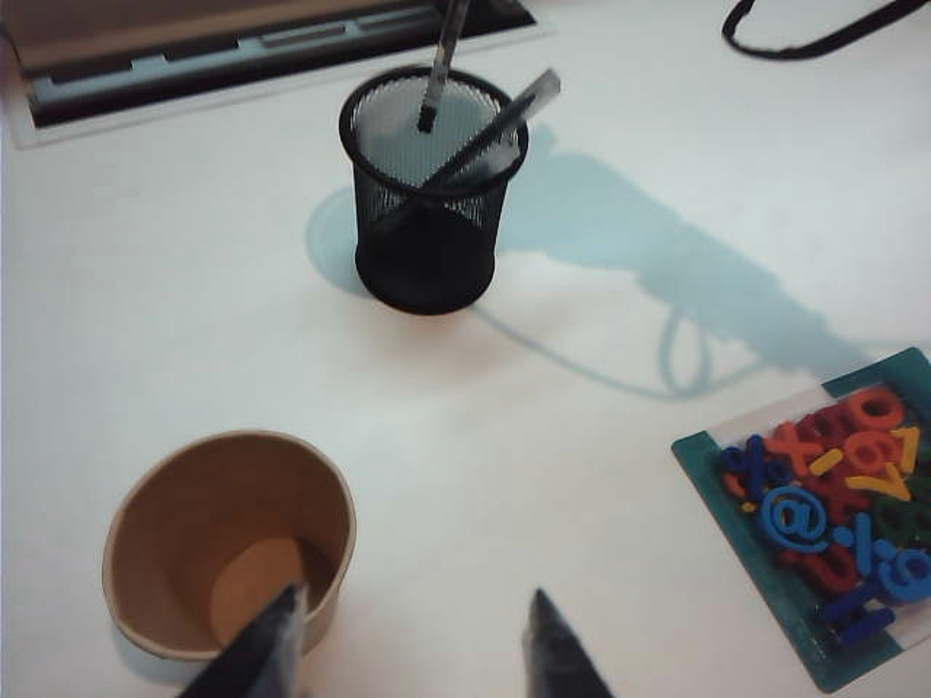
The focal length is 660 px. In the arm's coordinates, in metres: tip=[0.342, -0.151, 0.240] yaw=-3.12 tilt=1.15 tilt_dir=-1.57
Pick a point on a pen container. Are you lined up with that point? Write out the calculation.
Pen container: pixel (429, 202)
Where the gripper would land if it went straight down: below the picture
Offset right in the picture ≈ -0.011 m
Offset up in the picture ≈ 0.207 m
Picture right, in the arm's axes = (cos(yaw), sin(yaw)) = (cos(-3.12), sin(-3.12)) = (-1.000, -0.022)
Picture up, in the arm's axes = (-sin(yaw), cos(yaw)) = (0.022, -1.000)
Move = offset right · picture right + offset up · picture up = -0.011 · (-1.000, -0.022) + 0.207 · (0.022, -1.000) = (0.016, -0.207) m
New position = tip + move = (0.342, -0.151) + (0.016, -0.207) = (0.358, -0.358) m
Length of the move = √(0.016² + (-0.207)²) = 0.208 m
Lined up (within 0.02 m)? 0.208 ≥ 0.02, so no
